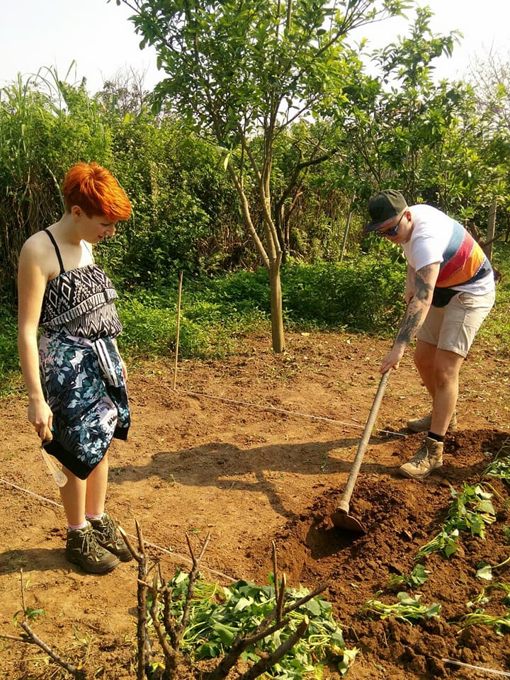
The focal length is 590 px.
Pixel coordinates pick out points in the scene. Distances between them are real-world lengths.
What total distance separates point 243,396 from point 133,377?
3.69 feet

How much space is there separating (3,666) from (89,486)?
80 cm

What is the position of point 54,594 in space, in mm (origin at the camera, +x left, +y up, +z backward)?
(894, -1133, -2639)

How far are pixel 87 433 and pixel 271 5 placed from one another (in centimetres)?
436

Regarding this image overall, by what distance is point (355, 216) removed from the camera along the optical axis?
12.4m

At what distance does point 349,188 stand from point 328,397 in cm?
318

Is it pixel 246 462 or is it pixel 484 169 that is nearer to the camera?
pixel 246 462

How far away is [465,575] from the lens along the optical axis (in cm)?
271

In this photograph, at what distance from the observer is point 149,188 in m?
8.54

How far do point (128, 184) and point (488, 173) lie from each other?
4640 mm

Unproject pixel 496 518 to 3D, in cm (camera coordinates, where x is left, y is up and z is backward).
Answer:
(-126, -93, -309)

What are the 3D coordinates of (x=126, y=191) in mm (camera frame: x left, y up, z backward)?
(1774, 2047, -8180)

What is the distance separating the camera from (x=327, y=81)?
5.23m

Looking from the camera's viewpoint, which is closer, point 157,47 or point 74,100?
point 157,47

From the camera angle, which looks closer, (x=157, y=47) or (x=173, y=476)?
(x=173, y=476)

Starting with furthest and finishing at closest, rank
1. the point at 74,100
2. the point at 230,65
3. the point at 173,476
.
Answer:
the point at 74,100 > the point at 230,65 > the point at 173,476

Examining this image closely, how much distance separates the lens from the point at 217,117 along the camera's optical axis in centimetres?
551

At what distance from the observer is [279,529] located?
3242 millimetres

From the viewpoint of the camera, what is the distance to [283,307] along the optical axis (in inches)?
309

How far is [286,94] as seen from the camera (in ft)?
17.5

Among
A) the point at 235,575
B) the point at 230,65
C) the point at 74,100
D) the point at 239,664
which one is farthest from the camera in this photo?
the point at 74,100

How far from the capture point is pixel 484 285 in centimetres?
366

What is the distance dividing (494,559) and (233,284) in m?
6.16
